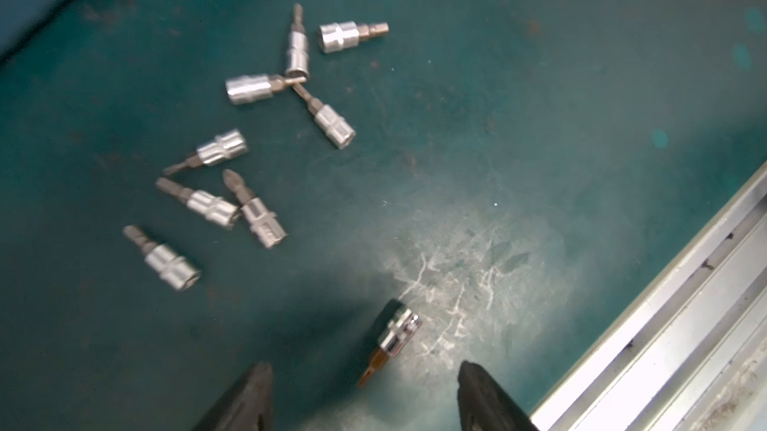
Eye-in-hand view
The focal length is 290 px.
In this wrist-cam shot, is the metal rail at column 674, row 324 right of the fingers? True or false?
true
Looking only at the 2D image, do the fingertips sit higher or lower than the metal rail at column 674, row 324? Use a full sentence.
The fingertips are lower in the 2D image.
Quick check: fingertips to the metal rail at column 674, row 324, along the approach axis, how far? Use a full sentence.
The gripper's remaining advance to be level with the metal rail at column 674, row 324 is 5.1 centimetres.
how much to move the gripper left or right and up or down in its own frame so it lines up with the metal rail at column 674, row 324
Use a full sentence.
In the tool frame, pointing the fingers straight at the metal rail at column 674, row 324 calls for a shift of 16.4 centimetres to the right and 2.9 centimetres down.
